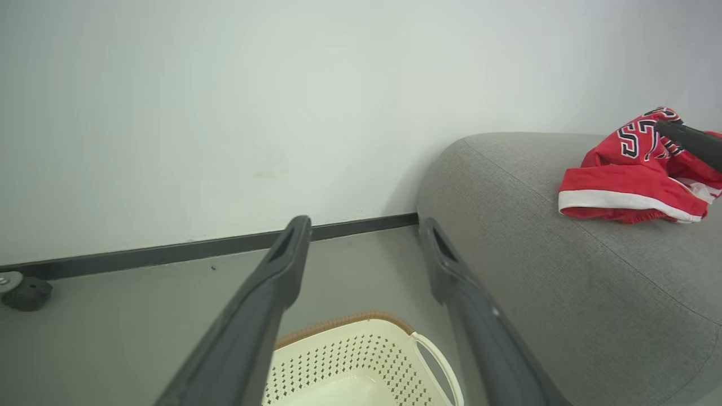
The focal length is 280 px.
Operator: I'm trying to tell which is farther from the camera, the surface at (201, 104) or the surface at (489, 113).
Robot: surface at (489, 113)
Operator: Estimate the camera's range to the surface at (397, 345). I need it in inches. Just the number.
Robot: 17.2
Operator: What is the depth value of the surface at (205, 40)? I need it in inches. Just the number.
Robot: 15.2
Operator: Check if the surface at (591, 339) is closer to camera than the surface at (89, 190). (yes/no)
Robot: Yes.
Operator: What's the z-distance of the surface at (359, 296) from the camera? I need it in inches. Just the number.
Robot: 24.3
